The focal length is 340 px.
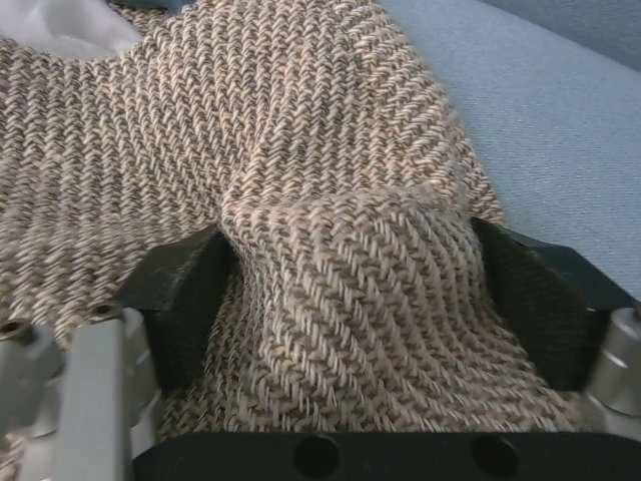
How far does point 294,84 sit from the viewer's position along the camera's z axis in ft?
0.481

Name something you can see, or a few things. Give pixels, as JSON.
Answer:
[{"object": "sweater", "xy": [341, 261]}]

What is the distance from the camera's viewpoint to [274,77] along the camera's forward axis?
148 millimetres

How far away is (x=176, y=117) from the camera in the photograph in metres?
0.160
